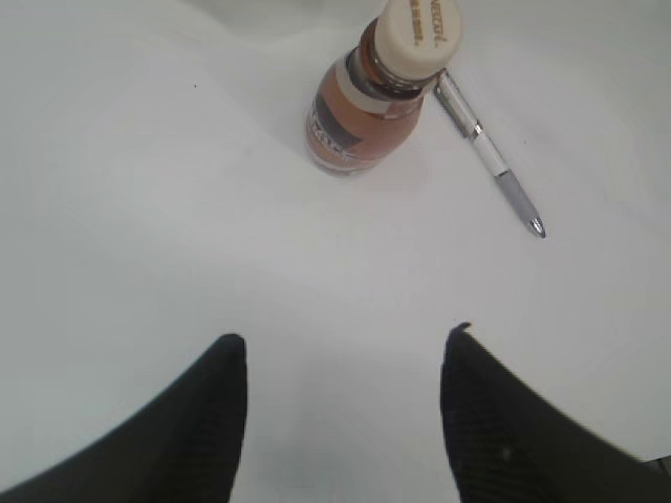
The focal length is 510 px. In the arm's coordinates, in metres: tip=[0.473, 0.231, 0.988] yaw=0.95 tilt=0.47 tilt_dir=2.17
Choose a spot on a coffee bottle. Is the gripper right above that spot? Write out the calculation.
Coffee bottle: pixel (372, 100)
Spot straight below the gripper: (281, 304)
Offset right in the picture ≈ 0.031 m
Offset up in the picture ≈ 0.101 m
Picture right, in the arm's axes = (cos(yaw), sin(yaw)) = (cos(0.95), sin(0.95)) = (0.582, 0.813)
Picture up, in the arm's axes = (-sin(yaw), cos(yaw)) = (-0.813, 0.582)
Move = offset right · picture right + offset up · picture up = 0.031 · (0.582, 0.813) + 0.101 · (-0.813, 0.582) = (-0.064, 0.084) m
Target = tip + move = (0.473, 0.231) + (-0.064, 0.084) = (0.409, 0.315) m
Distance to move = √((-0.064)² + 0.084²) = 0.106 m
Lined up (within 0.02 m)? 0.106 ≥ 0.02, so no
